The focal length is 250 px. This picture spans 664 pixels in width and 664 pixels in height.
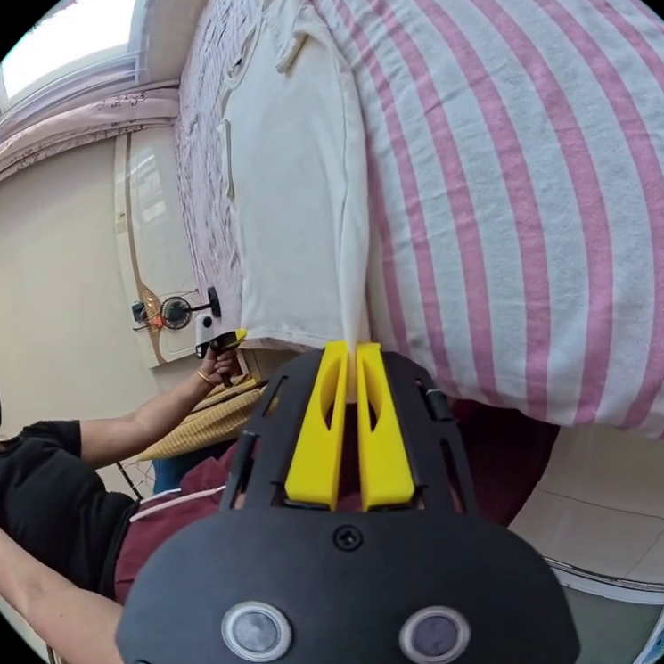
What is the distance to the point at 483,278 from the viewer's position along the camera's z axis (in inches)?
6.33

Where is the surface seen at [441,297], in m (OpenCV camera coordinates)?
(0.091, -0.030, 0.196)

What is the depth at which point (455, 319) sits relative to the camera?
0.190 meters

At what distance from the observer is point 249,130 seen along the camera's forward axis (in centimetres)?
45.1

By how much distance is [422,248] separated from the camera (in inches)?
7.80

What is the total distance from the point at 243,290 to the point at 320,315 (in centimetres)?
53.1

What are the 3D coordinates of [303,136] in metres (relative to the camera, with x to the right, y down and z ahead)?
(-0.046, -0.279, 0.297)

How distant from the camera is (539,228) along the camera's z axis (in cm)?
11.6

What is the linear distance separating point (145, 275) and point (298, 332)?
6.860ft

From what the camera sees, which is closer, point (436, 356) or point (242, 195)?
point (436, 356)

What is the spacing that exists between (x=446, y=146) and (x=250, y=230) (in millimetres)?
547

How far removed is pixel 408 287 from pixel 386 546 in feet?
0.690

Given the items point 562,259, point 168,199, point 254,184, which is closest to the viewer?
point 562,259

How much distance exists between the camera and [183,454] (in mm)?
1075

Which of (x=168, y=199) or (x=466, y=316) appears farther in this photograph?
(x=168, y=199)

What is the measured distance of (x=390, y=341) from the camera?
266 millimetres

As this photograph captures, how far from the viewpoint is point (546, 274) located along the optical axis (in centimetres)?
12.1

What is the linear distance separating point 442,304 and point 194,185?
1759 millimetres

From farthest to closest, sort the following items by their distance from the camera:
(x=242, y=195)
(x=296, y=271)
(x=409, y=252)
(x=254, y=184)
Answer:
(x=242, y=195) → (x=254, y=184) → (x=296, y=271) → (x=409, y=252)

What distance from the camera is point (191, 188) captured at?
1.480 m

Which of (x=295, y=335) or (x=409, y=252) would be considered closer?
(x=409, y=252)

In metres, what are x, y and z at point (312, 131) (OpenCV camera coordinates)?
(-0.031, -0.270, 0.277)

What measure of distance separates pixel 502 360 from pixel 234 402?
1.175 meters
